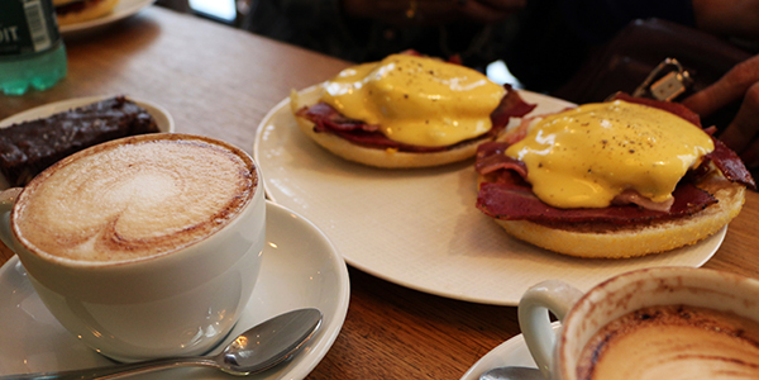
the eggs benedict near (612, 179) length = 0.13 metres
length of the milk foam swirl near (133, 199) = 0.08 metres
